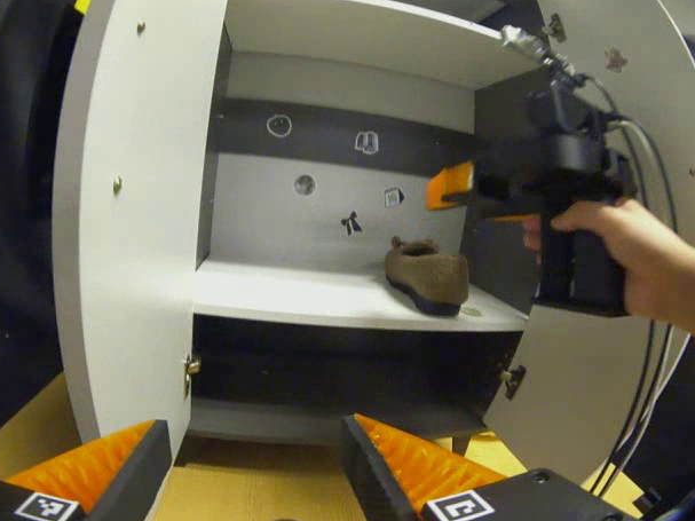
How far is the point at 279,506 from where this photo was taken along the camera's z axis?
0.41 meters

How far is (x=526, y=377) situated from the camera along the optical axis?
1.493ft

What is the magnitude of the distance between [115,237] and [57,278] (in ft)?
0.15

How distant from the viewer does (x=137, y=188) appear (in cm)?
18.4

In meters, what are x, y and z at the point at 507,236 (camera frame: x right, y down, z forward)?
(0.278, -0.043, 0.587)

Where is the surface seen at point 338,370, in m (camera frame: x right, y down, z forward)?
(-0.009, 0.227, 0.645)

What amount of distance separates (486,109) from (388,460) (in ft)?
2.40

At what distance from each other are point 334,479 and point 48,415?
1.785 ft

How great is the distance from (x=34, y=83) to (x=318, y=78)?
2.308 ft

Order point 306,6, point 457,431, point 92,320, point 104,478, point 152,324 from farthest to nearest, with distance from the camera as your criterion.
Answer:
point 457,431 > point 306,6 > point 152,324 > point 92,320 > point 104,478

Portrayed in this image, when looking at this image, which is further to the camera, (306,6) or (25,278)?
(25,278)

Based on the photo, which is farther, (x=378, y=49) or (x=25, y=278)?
(x=25, y=278)

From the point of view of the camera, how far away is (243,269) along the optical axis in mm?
588

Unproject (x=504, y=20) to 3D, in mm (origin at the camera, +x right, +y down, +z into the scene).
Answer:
(339, -494, 505)

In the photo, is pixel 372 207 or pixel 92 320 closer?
pixel 92 320

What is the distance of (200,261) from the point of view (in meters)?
0.54

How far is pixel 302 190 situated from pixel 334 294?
0.26 metres

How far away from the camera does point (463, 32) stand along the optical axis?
1.349 feet

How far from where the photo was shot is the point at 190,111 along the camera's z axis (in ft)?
0.91

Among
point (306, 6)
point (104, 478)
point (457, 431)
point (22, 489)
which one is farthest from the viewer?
point (457, 431)

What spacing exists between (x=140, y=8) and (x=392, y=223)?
2.070ft

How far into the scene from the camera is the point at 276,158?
63.9 centimetres

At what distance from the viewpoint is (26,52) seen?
1.639ft
